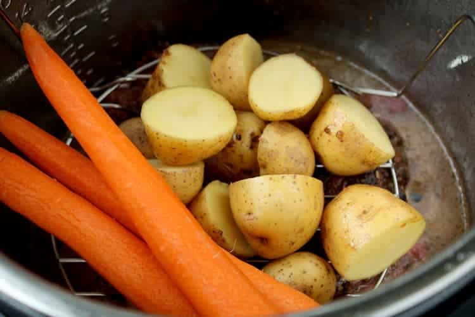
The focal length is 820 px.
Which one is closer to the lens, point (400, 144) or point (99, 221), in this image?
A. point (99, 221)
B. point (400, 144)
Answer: A. point (99, 221)
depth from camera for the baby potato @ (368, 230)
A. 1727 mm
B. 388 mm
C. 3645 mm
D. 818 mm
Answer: B. 388 mm
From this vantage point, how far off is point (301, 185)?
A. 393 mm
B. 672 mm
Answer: A. 393 mm
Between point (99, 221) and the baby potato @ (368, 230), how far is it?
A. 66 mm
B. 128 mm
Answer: B. 128 mm
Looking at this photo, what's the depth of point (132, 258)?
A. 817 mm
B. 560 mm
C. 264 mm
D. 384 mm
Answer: D. 384 mm
